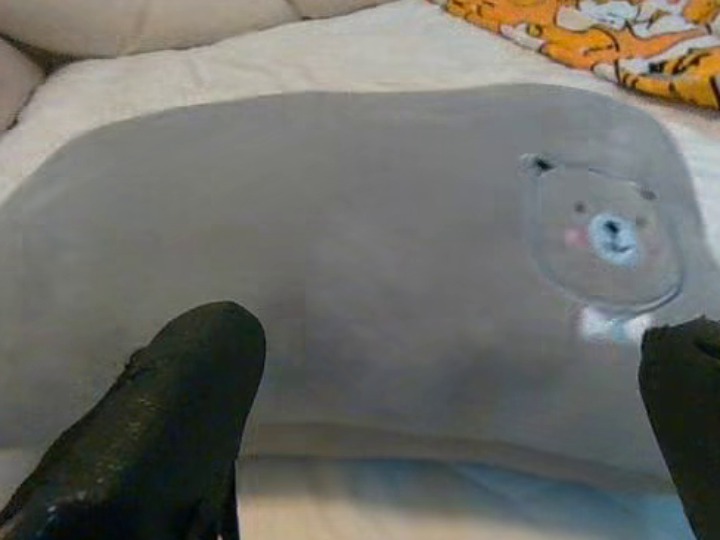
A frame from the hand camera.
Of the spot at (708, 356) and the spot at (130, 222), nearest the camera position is the spot at (708, 356).
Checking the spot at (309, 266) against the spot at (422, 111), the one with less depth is the spot at (309, 266).
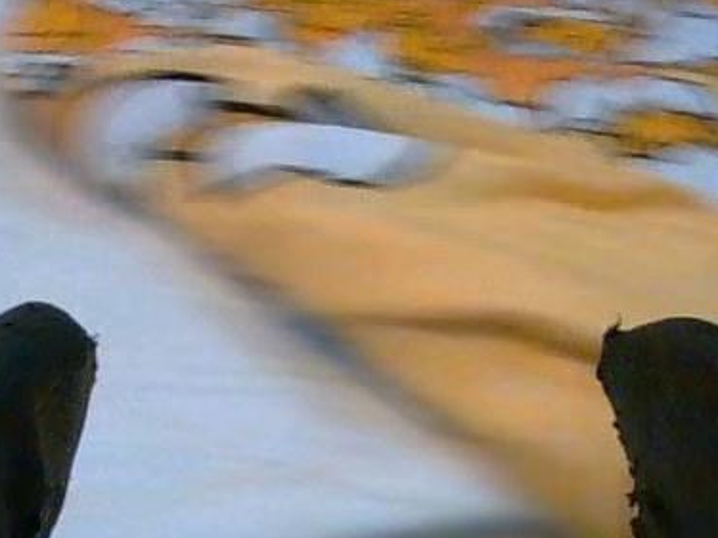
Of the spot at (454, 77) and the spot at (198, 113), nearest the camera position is the spot at (198, 113).
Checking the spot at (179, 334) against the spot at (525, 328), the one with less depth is the spot at (525, 328).
